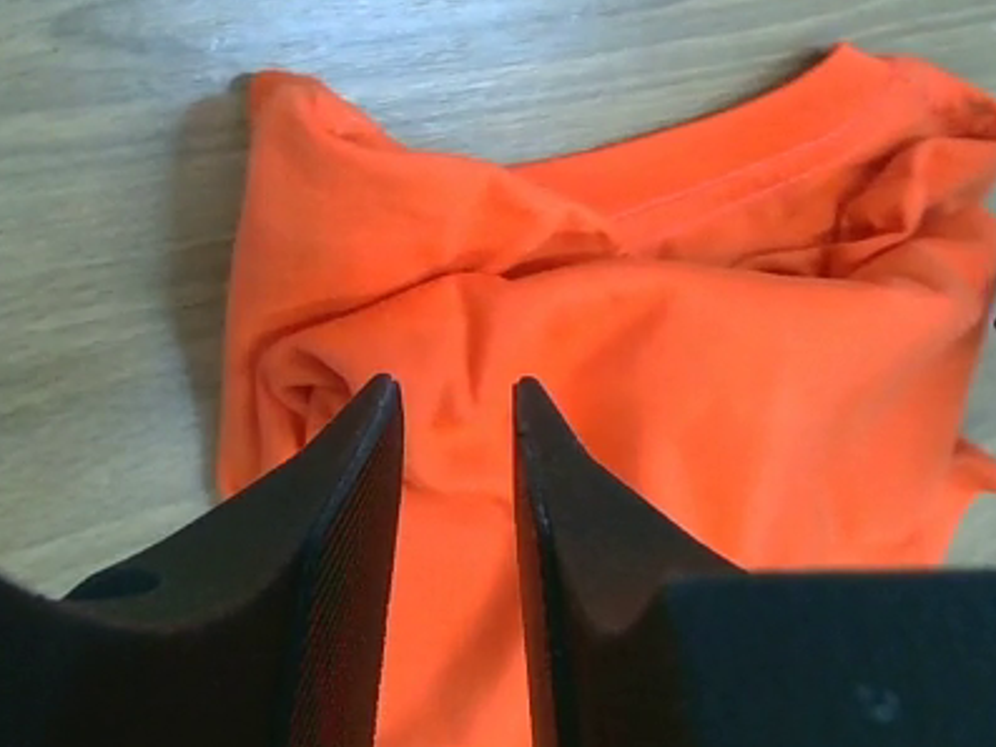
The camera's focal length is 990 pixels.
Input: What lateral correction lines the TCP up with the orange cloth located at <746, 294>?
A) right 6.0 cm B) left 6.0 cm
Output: A
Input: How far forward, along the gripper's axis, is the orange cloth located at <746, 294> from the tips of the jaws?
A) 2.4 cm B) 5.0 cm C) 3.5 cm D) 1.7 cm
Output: B
